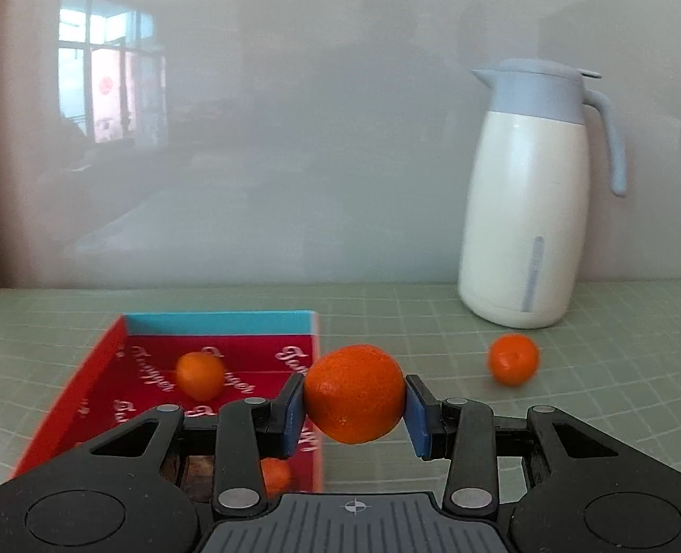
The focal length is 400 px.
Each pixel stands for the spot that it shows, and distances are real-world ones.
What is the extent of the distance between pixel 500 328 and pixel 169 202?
1.365 ft

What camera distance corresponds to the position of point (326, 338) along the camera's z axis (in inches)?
14.59

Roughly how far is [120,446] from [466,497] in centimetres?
7.6

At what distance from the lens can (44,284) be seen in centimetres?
51.6

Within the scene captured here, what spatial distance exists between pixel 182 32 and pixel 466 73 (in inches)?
13.27

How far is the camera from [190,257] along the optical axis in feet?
1.618

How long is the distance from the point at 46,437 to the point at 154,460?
18.1 cm

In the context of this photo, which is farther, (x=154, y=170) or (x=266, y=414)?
(x=154, y=170)

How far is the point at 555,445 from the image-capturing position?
7.3cm

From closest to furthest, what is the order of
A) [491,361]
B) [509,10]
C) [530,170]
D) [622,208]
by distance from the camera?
[491,361] → [530,170] → [509,10] → [622,208]

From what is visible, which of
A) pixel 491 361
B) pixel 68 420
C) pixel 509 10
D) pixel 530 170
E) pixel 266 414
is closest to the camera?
pixel 266 414

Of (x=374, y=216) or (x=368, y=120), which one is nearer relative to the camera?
(x=368, y=120)

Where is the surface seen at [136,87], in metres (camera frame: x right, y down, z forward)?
(-0.256, -0.237, 0.406)

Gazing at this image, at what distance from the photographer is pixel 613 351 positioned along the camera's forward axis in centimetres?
32.3

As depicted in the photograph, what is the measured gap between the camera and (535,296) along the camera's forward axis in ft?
1.144

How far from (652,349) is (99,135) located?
70.6 centimetres

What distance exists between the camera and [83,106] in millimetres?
413

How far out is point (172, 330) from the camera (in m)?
0.303

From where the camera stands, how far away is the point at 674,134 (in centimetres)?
39.1

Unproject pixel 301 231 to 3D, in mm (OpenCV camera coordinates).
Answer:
(-47, -54, 476)

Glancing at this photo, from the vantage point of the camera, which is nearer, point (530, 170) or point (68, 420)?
point (68, 420)

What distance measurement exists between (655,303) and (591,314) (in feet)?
0.427

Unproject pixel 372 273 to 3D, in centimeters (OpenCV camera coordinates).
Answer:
(3.9, -0.3, 49.5)
